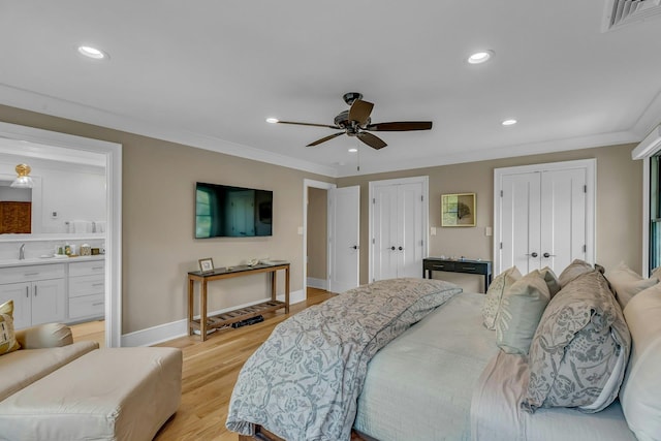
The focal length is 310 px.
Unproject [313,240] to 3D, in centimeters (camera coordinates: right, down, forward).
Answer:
(-35, 41, 645)

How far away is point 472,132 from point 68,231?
18.6 feet

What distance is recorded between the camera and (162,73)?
2.27 meters

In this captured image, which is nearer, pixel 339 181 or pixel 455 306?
pixel 455 306

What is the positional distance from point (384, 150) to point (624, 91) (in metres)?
2.54

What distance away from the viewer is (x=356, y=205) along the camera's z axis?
5.67 meters

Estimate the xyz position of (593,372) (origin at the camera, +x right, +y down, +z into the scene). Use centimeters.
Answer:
(90, 52, 107)

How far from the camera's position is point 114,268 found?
3.10 m

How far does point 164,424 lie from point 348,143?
3.44 metres

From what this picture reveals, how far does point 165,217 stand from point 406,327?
2.97 meters

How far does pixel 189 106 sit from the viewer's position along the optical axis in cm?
290

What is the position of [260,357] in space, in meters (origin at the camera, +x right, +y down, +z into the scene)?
(-0.35, 0.69, 1.56)

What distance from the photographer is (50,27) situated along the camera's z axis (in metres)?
1.74

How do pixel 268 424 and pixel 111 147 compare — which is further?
pixel 111 147

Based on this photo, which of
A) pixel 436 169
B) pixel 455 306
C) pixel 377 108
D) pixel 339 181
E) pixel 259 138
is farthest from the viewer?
pixel 339 181

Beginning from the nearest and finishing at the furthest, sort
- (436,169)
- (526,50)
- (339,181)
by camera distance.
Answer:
(526,50), (436,169), (339,181)

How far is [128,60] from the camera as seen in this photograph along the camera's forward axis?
208cm

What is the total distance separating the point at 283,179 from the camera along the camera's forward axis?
5.00m

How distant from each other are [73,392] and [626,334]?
2495mm

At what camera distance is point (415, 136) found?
3.80 m

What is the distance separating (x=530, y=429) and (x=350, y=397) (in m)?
0.66

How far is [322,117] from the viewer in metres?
3.10

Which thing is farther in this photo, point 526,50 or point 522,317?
point 526,50
